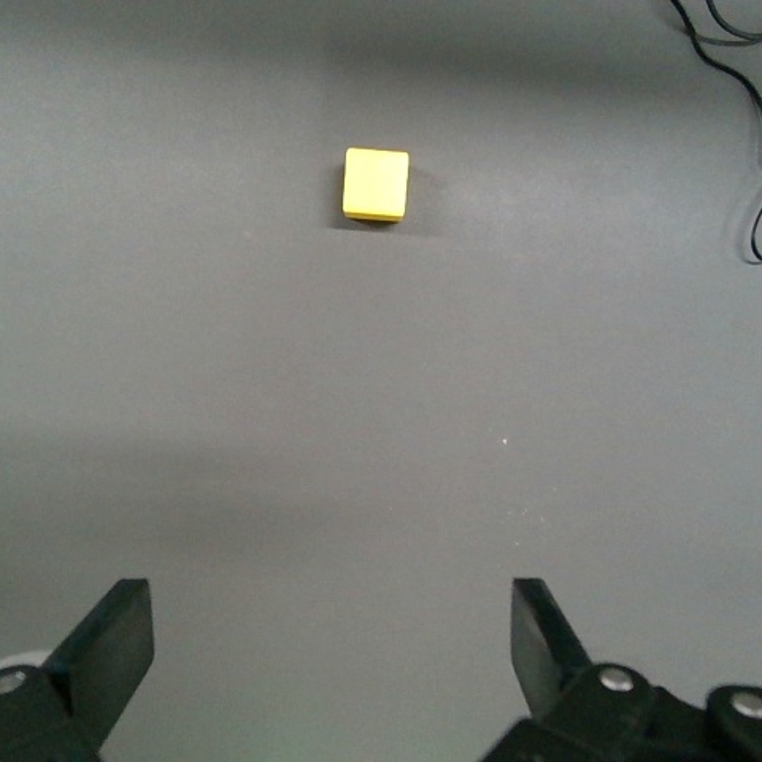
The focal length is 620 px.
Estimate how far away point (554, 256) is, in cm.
54.4
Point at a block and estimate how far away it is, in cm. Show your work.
Position in the image: (375, 173)
Edges: (372, 220), (378, 149)
Span in the image = √((378 − 372)² + (220 − 149)²) = 71 px
Physical span ≈ 5.5 cm
Depth = focal length × physical span ÷ span in the image = 620 × 5.5 ÷ 71 = 48.0 cm
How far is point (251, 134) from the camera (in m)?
0.533
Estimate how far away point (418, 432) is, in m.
0.574
